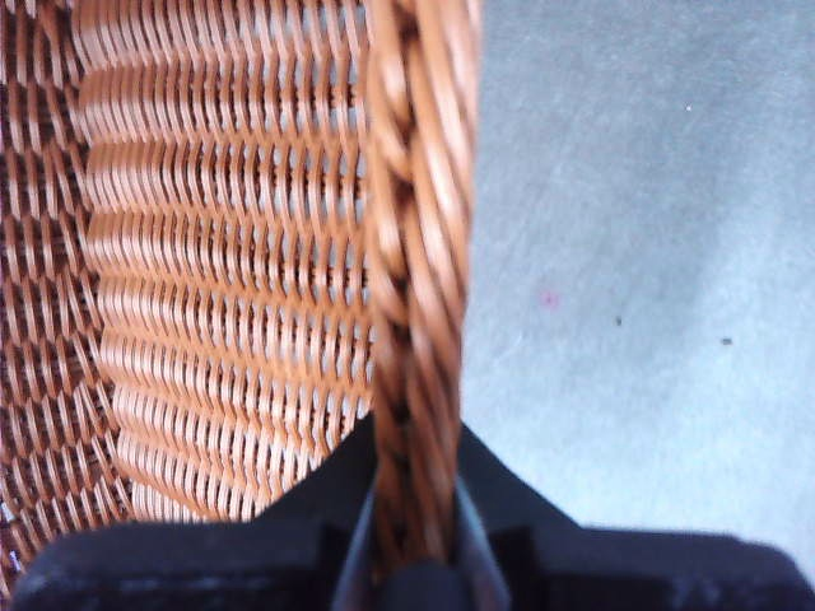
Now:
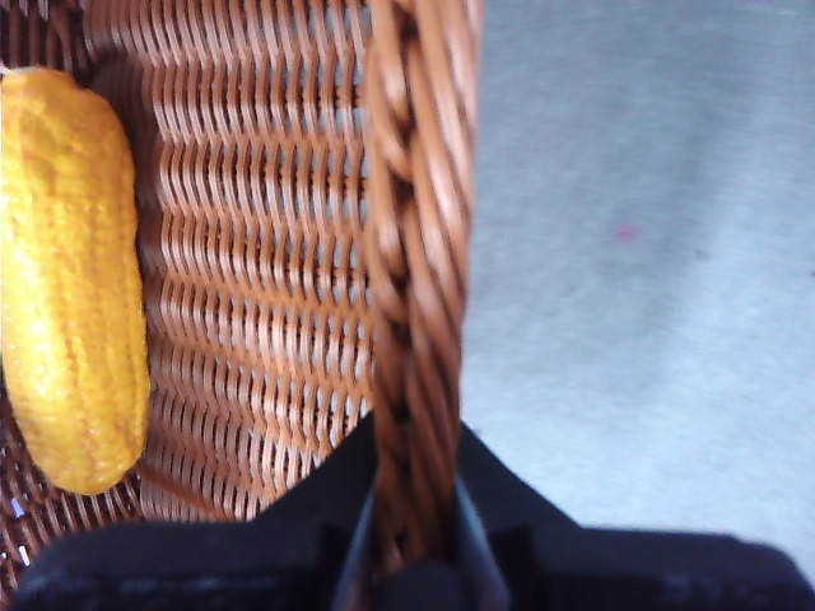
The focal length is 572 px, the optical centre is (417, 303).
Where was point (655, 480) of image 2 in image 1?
hidden
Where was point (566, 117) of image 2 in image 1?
[490, 194]
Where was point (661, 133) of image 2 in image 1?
[575, 209]
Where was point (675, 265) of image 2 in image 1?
[592, 329]
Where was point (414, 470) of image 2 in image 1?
on the gripper
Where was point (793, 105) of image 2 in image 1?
[693, 186]
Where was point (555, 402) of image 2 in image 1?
hidden
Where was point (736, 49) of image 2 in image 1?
[639, 136]
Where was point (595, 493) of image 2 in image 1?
hidden
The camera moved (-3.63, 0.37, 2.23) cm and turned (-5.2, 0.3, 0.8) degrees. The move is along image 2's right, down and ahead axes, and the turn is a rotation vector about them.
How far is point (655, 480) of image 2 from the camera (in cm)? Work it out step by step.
In image 1: hidden, so can't triangulate
Depth by eye ≈ 31.2 cm
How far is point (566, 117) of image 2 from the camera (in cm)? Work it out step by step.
In image 1: (490, 194)
Lens distortion: small
With the camera's turn undone = (490, 194) rotated by (5.2, -0.3, -0.8) degrees = (487, 138)
Parallax in x = 487 − 566 = -79 px
Pixels from centre = 487 − 417 = 70 px
Depth = (focal length × move right − pixels from centre × move ahead) / parallax = (572 × (-3.63) − 70 × 2.23) / (-79) = (-2076.36 − 156.1) / (-79) = -2232.46 / (-79) = 28.3 cm
